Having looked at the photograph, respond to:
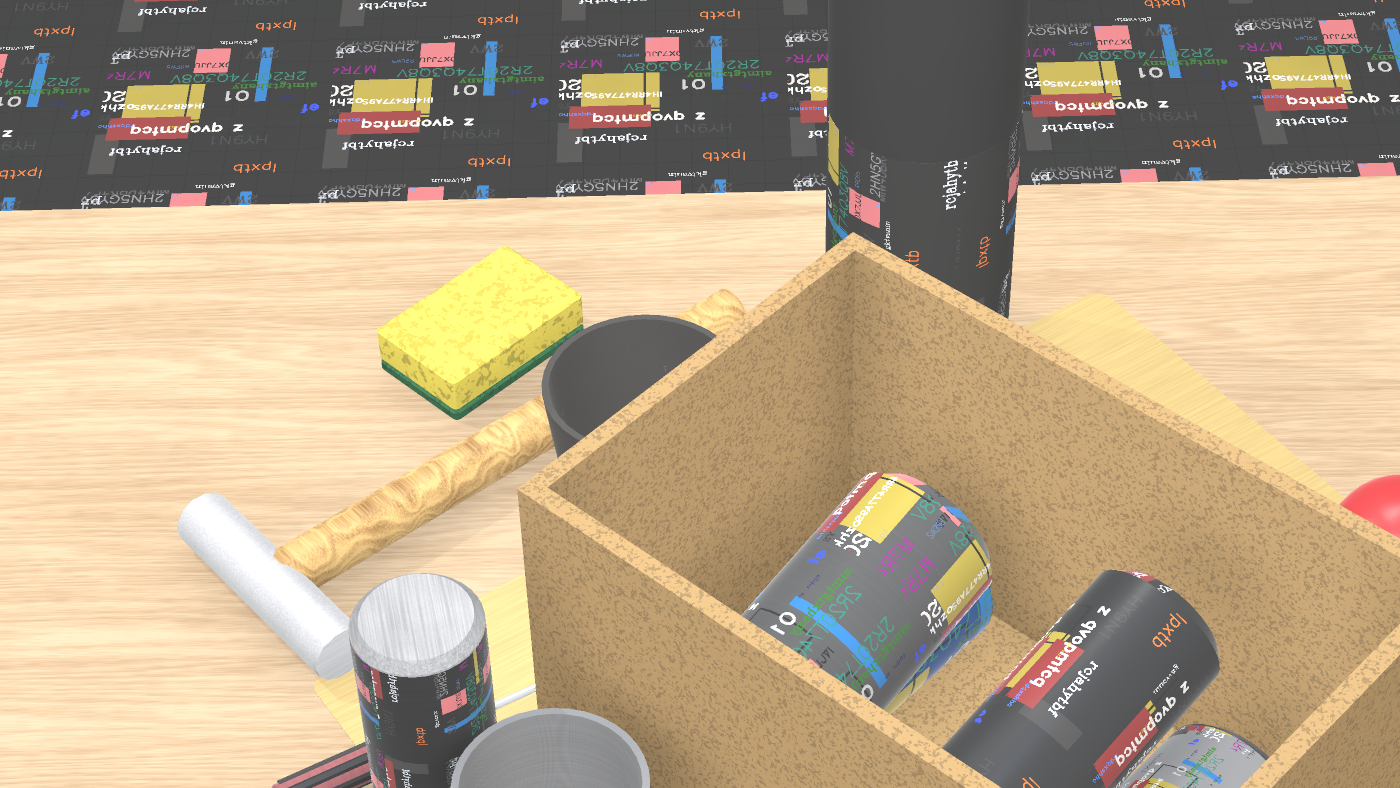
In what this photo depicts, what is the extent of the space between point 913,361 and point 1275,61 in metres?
1.826

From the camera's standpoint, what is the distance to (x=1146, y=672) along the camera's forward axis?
3.696 feet

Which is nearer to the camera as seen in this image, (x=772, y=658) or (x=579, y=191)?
(x=772, y=658)

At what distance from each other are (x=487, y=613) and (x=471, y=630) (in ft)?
0.609

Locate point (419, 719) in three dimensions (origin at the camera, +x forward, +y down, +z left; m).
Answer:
(1.141, 0.126, 0.108)

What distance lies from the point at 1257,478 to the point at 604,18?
1.990 m

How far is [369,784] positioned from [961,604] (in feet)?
0.890

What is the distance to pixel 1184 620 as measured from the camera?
1.135 metres

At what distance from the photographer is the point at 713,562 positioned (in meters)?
1.267

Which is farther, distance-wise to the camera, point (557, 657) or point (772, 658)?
point (557, 657)

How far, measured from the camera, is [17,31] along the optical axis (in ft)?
10.039

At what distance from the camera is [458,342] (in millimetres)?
1409

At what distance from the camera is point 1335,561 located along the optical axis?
44.43 inches

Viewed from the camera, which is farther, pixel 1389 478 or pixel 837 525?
pixel 1389 478

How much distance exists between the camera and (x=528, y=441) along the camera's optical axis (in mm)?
1370

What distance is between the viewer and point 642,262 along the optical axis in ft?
4.884

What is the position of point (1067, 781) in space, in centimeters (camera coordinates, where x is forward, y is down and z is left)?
(111.1, 14.6, -13.8)

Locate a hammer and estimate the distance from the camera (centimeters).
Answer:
(372, 522), 133.0 centimeters
